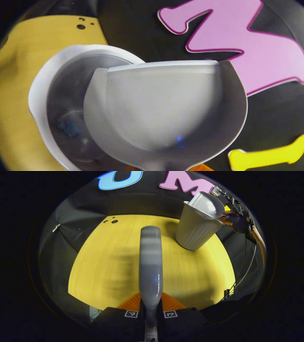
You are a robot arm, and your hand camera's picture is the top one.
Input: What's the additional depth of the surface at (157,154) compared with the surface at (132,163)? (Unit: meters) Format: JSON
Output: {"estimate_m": 0.029}
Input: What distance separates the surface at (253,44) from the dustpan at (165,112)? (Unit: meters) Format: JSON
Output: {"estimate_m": 0.218}
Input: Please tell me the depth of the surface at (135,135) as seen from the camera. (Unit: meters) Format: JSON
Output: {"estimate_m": 0.151}
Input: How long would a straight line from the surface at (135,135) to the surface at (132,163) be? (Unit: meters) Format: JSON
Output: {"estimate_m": 0.057}
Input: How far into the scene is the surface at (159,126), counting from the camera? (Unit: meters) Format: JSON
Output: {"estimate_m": 0.153}
